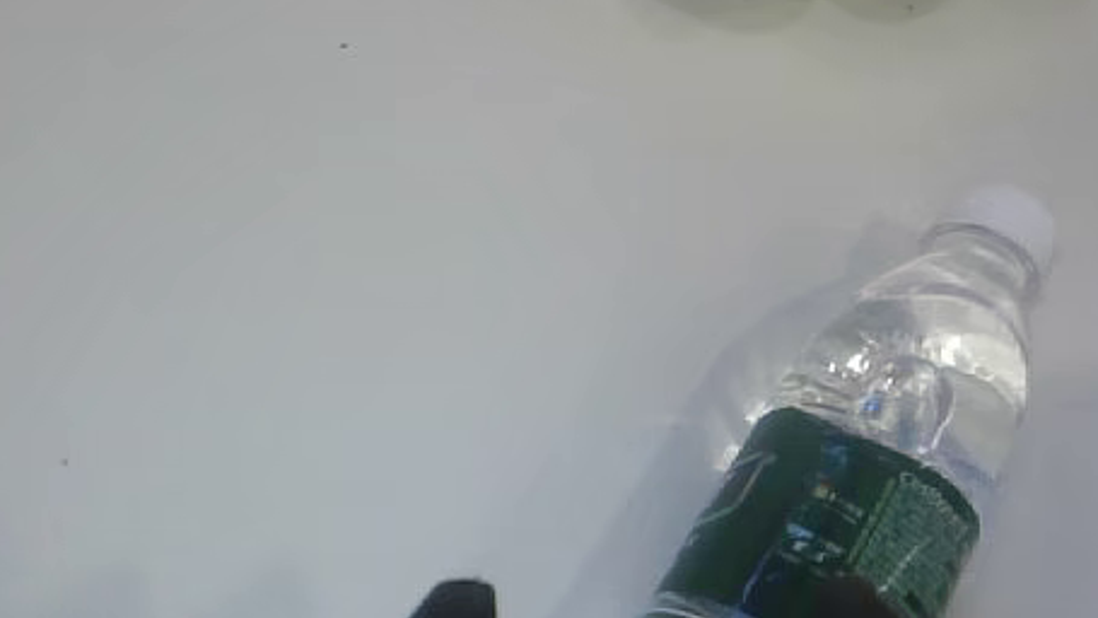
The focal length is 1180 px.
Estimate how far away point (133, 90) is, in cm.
39.1
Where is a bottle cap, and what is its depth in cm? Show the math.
Position in the image: (1009, 211)
Edge pixels: (960, 200), (1055, 243)
Size in the image = √((1055 - 960)² + (243 - 200)²) = 104 px
Physical size ≈ 2.7 cm
Depth = focal length · physical size / size in the image = 1180 · 2.7 / 104 = 30.6 cm
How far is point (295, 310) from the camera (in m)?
0.351
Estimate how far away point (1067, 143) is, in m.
0.385
